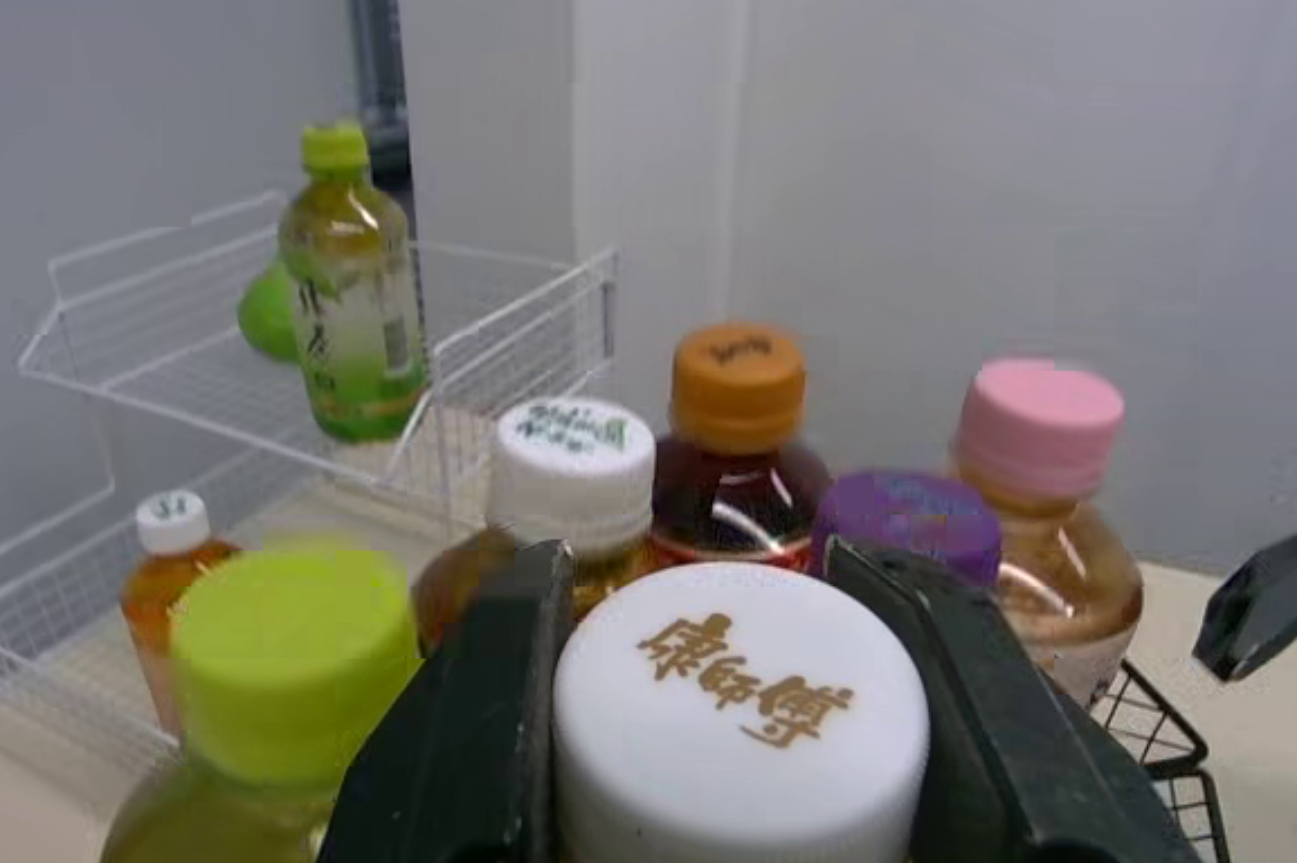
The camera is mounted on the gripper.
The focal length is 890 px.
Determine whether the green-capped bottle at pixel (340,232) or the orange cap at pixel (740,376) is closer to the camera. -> the orange cap
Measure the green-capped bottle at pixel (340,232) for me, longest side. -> 15.5 cm
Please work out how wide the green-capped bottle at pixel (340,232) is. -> 5.7 cm
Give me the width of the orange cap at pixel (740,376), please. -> 3.0 cm
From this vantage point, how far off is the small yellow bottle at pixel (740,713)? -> 7.0 cm
